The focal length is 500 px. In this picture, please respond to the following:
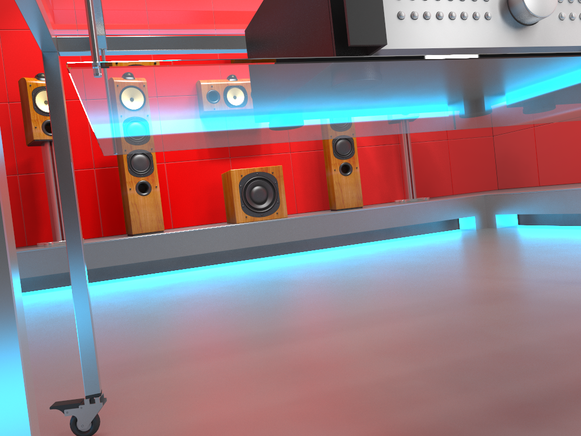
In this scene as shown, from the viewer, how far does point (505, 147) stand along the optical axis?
456 cm

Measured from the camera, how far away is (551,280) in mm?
1687

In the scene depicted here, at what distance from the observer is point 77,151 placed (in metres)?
3.61

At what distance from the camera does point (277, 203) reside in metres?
3.64

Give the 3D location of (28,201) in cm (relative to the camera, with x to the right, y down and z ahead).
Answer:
(-183, -11, 351)

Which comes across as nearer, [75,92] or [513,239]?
[513,239]

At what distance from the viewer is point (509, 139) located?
4503 mm

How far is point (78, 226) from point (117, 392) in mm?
423

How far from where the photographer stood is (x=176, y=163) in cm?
382

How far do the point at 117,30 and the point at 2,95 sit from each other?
124 inches

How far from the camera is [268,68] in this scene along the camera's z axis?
16.7 inches

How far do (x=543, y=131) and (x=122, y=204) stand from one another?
11.2ft

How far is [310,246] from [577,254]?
5.72ft

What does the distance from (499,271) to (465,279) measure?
180 mm

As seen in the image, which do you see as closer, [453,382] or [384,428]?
[384,428]

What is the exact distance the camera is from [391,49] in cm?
48

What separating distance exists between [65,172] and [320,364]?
0.65 metres

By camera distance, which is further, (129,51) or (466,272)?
(466,272)

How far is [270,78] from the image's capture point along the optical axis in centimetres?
46

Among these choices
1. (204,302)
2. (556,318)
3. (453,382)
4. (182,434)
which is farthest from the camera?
(204,302)

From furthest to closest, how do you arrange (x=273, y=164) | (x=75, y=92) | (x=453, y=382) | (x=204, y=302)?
(x=273, y=164) → (x=75, y=92) → (x=204, y=302) → (x=453, y=382)

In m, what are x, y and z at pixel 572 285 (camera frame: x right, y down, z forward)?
(0.89, 0.21, 1.59)

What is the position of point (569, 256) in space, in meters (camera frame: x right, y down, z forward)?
(1.17, 0.16, 2.11)
